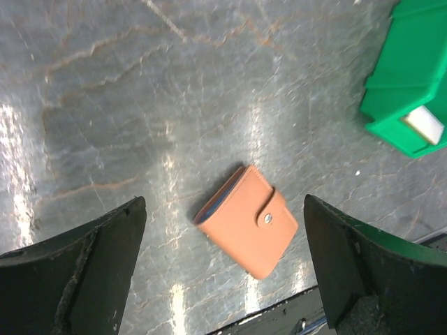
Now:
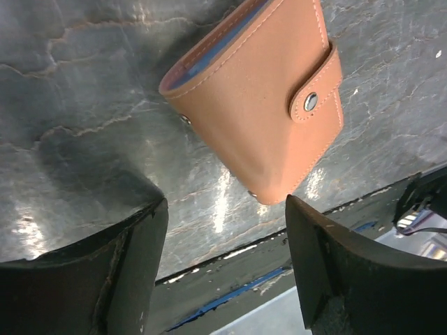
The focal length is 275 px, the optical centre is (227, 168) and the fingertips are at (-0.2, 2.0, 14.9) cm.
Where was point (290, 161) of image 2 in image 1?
[266, 250]
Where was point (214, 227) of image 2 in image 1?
[229, 298]
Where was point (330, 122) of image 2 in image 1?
[288, 225]
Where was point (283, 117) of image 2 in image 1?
[254, 228]
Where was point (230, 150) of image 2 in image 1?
[230, 248]
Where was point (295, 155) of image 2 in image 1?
[268, 247]
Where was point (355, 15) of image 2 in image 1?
[288, 170]
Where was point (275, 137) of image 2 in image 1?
[253, 238]
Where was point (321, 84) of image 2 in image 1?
[272, 208]
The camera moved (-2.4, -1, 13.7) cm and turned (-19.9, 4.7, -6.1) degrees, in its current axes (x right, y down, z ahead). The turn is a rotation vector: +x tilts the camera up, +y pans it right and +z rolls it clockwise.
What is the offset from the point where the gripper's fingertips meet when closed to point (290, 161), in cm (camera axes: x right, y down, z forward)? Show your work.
In image 1: (266, 250)
Lens distortion: small
With the camera's turn undone = (266, 250) rotated by (19.9, -4.7, 6.1) degrees = (238, 154)
Parallax in x = 238 − 290 = -52 px
Pixels from centre = 238 − 227 = 11 px
Depth = (focal length × move right − pixels from centre × move ahead) ÷ parallax = (275 × (-2.4) − 11 × 13.7) ÷ (-52) = (-660 − 150.7) ÷ (-52) = -810.7 ÷ (-52) = 15.6 cm
Right of the camera = (x − centre x) × depth ÷ focal length = (290 − 227) × 15.6 ÷ 275 = 3.6 cm
Down from the camera = (y − centre y) × depth ÷ focal length = (161 − 168) × 15.6 ÷ 275 = -0.4 cm
From the fingertips = (right, down, depth) − fingertips = (3.6, -0.4, 15.6) − (-0.2, 2.0, 14.9) = (3.8, -2.4, 0.7) cm
Would closing now pinch that exact spot? no
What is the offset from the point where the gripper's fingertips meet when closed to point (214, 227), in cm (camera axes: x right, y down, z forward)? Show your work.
In image 1: (229, 298)
Lens distortion: small
With the camera's turn undone = (229, 298) rotated by (19.9, -4.7, 6.1) degrees = (199, 193)
Parallax in y = 193 − 227 = -34 px
Pixels from centre = 193 − 168 = 25 px
Depth = (focal length × move down − pixels from centre × move ahead) ÷ parallax = (275 × (-1) − 25 × 13.7) ÷ (-34) = (-275 − 342.5) ÷ (-34) = -617.5 ÷ (-34) = 18.2 cm
Right of the camera = (x − centre x) × depth ÷ focal length = (214 − 227) × 18.2 ÷ 275 = -0.9 cm
Down from the camera = (y − centre y) × depth ÷ focal length = (227 − 168) × 18.2 ÷ 275 = 3.9 cm
From the fingertips = (right, down, depth) − fingertips = (-0.9, 3.9, 18.2) − (-0.2, 2.0, 14.9) = (-0.7, 1.9, 3.3) cm
Would closing now pinch that exact spot? no
